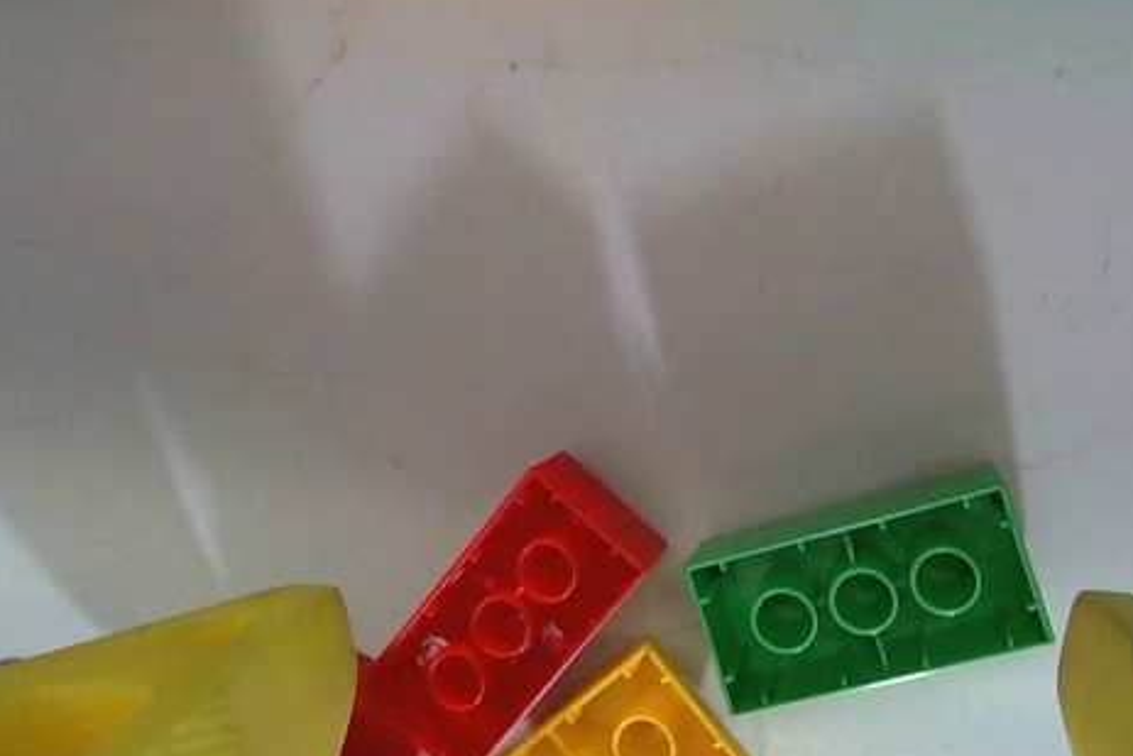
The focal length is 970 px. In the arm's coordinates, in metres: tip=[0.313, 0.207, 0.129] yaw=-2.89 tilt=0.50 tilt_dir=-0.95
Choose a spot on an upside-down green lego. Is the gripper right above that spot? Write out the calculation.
Upside-down green lego: at (869, 588)
Where the gripper would land: (809, 447)
Offset right in the picture ≈ 0.013 m
Offset up in the picture ≈ -0.025 m
Picture right, in the arm's axes = (cos(yaw), sin(yaw)) = (cos(-2.89), sin(-2.89)) = (-0.969, -0.249)
Picture up, in the arm's axes = (-sin(yaw), cos(yaw)) = (0.249, -0.969)
Move = offset right · picture right + offset up · picture up = 0.013 · (-0.969, -0.249) + (-0.025) · (0.249, -0.969) = (-0.019, 0.021) m
Goal = tip + move = (0.313, 0.207) + (-0.019, 0.021) = (0.294, 0.228) m
Length of the move = √((-0.019)² + 0.021²) = 0.028 m
Lined up (within 0.02 m)? 0.028 ≥ 0.02, so no
